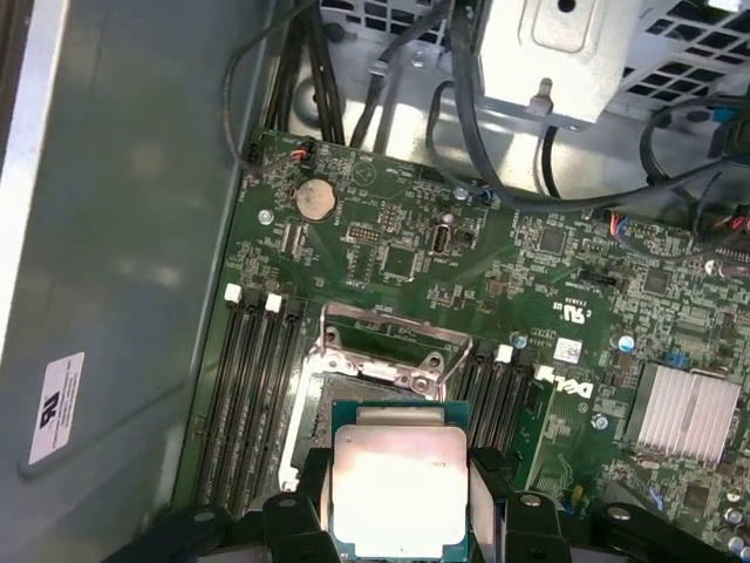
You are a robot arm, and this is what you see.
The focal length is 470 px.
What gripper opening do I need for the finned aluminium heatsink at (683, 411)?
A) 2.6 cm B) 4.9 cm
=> B)
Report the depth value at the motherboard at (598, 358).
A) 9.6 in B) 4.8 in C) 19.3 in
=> A)
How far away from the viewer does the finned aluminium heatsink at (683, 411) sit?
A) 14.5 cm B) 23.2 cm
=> B)
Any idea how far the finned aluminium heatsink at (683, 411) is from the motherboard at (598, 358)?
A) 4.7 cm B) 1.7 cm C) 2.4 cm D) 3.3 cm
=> A)
